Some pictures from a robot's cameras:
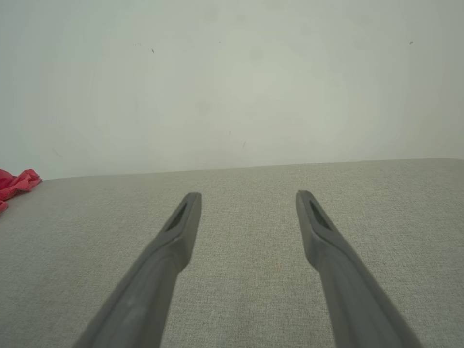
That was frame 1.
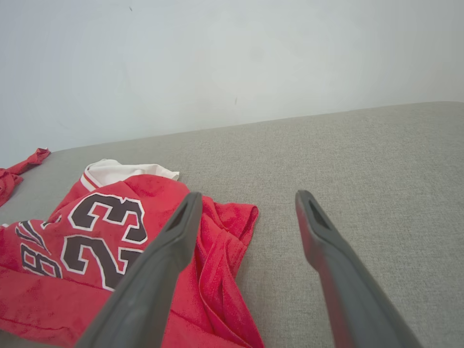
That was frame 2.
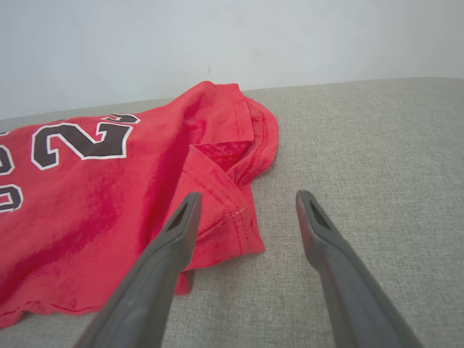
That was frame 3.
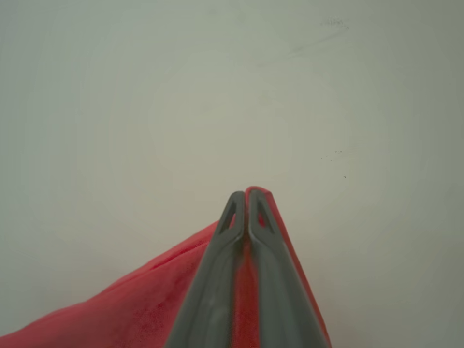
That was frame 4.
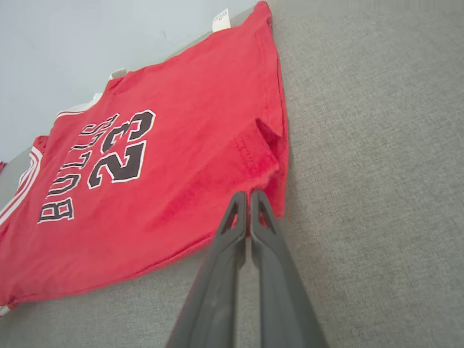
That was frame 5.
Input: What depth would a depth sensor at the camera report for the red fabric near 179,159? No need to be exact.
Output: 0.22 m.
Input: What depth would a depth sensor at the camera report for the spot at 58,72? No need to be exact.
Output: 0.63 m.
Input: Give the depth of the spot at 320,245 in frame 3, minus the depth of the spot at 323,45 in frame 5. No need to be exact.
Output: -0.14 m.
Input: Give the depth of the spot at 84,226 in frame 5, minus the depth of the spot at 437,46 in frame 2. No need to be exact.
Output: -0.21 m.
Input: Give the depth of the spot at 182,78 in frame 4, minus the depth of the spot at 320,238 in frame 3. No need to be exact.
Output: 0.25 m.
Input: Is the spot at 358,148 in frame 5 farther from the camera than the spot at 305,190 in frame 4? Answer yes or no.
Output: No.
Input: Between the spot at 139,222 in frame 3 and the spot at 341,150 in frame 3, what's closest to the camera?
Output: The spot at 139,222 in frame 3.
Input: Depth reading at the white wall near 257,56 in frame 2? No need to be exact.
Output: 0.56 m.
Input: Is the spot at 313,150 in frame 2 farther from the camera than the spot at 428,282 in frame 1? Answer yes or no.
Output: Yes.
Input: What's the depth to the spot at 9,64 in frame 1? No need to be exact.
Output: 0.69 m.
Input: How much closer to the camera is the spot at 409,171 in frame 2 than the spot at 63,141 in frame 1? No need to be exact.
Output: 0.50 m.
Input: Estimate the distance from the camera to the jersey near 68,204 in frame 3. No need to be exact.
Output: 0.18 m.
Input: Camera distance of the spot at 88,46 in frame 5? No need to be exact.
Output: 0.59 m.
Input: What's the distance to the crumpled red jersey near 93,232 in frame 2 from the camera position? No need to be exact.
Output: 0.24 m.
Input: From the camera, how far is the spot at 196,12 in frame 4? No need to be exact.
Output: 0.31 m.
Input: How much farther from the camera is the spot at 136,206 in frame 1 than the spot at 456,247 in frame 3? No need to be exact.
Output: 0.25 m.
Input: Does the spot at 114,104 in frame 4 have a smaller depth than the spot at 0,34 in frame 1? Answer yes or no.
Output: Yes.
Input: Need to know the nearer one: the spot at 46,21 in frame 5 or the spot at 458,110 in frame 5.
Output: The spot at 458,110 in frame 5.
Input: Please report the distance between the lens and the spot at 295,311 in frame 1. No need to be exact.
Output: 0.18 m.
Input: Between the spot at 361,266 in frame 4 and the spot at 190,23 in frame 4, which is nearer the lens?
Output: The spot at 361,266 in frame 4.
